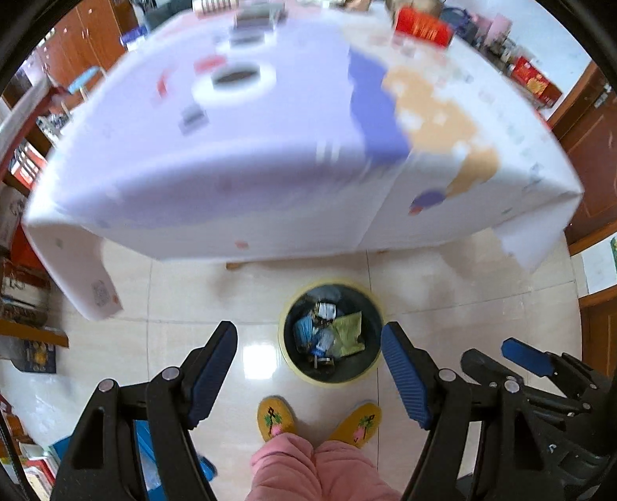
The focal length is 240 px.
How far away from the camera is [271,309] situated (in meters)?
0.729

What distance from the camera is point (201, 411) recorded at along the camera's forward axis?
6.5 centimetres

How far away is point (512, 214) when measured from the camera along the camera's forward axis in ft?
0.678

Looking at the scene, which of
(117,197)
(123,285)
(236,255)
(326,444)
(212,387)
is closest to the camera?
(212,387)

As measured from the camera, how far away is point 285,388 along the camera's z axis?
64.7 centimetres

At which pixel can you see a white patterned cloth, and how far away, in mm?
[267,134], 127 mm

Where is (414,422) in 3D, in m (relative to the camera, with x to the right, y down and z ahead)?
(0.358, 0.571, 0.606)

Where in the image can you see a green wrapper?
(346,335)

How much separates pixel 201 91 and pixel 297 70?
78 mm

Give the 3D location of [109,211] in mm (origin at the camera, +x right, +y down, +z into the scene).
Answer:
(-146, -31, 132)

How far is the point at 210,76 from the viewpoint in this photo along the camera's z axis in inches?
6.17

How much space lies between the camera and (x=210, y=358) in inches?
3.22

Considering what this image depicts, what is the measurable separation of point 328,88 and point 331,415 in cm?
78.5

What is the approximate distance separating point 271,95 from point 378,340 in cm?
51.0

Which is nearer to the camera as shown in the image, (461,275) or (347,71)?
(347,71)

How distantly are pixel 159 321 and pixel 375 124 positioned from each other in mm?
848

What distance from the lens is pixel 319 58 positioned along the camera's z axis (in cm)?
16.9

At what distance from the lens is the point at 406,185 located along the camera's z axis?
0.158 meters

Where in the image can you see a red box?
(423, 25)

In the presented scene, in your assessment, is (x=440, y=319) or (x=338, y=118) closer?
(x=338, y=118)
